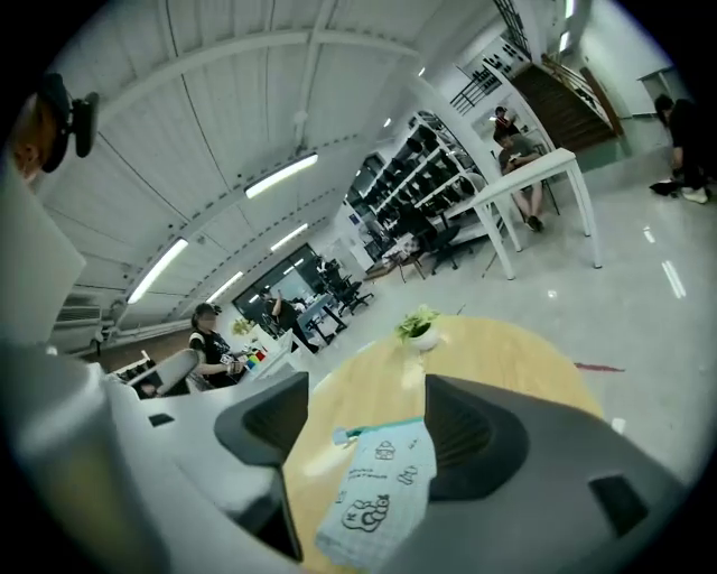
Operator: Which is at a greater distance from the camera, the spot at [300, 205] or the spot at [484, 271]?
Robot: the spot at [300, 205]
Operator: Which is at a greater distance from the camera, the spot at [420, 172] or the spot at [348, 334]?
Robot: the spot at [348, 334]
Operator: Which is at a greater distance from the camera, the spot at [501, 295] or the spot at [280, 308]?
Robot: the spot at [280, 308]
Operator: what depth is the spot at [366, 145] at
Robot: ~10.2 ft
